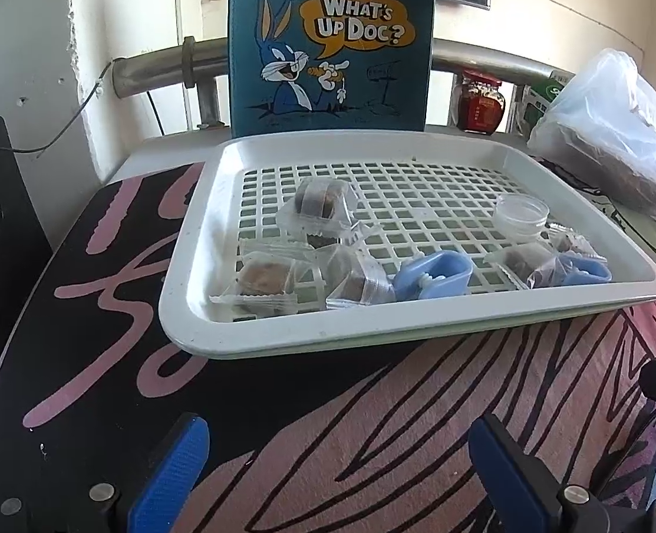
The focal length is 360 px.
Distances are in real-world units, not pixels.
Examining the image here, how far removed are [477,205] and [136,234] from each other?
0.273m

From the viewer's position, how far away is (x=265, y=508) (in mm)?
110

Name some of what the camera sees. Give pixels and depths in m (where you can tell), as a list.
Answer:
- white slotted tray (193, 300): 0.152 m
- small clear round cup (523, 213)
- teal cartoon tote bag (332, 35): 0.390 m

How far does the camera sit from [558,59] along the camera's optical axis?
1470 mm

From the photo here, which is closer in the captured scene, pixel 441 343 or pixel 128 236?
pixel 441 343

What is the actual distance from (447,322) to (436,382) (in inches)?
1.46

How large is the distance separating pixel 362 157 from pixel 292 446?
278 mm

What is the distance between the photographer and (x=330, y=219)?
19.3 cm

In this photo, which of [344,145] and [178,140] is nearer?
[344,145]

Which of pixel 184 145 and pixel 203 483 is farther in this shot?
pixel 184 145

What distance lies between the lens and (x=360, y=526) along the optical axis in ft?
0.343

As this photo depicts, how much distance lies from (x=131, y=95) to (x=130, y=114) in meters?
0.043

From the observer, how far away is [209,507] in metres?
0.108

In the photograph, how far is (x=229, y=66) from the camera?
376mm

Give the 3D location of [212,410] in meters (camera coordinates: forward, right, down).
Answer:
(0.143, -0.051, 0.061)

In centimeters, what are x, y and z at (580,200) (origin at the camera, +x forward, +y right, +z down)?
(25.9, 21.8, -6.6)

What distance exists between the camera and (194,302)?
0.151 metres

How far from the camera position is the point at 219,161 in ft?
0.900
